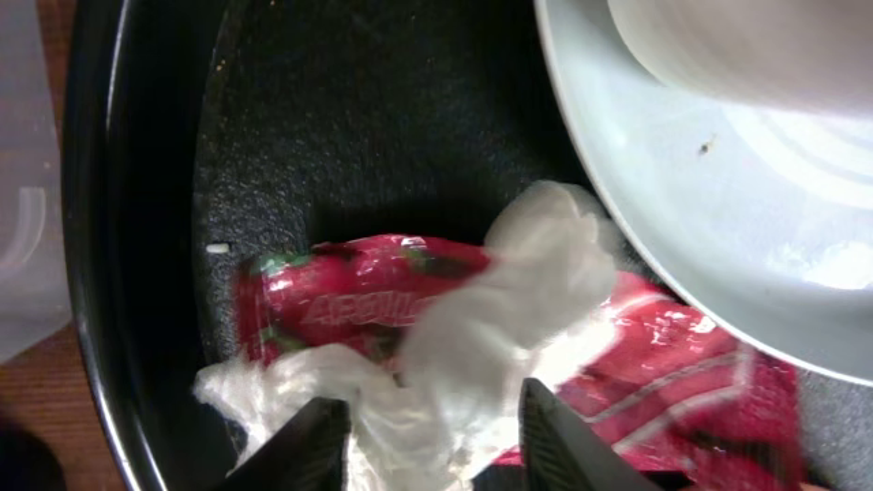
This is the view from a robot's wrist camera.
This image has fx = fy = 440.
Estimate the left/right move needed to align the gripper with the plate at pixel (731,182). Right 6.8cm
Find the depth of the plate at pixel (731,182). 10.0cm
